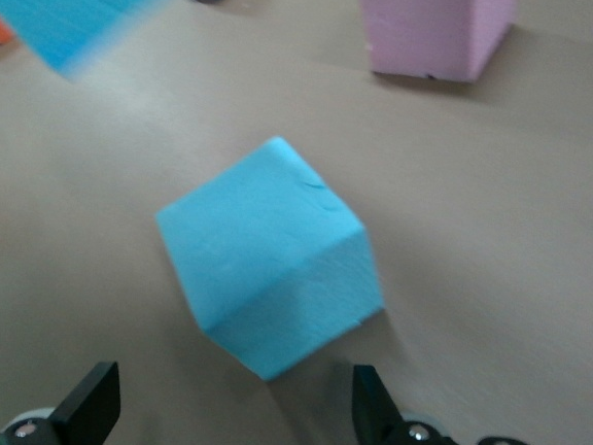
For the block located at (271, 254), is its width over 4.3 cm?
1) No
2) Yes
2
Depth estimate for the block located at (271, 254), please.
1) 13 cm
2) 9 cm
1
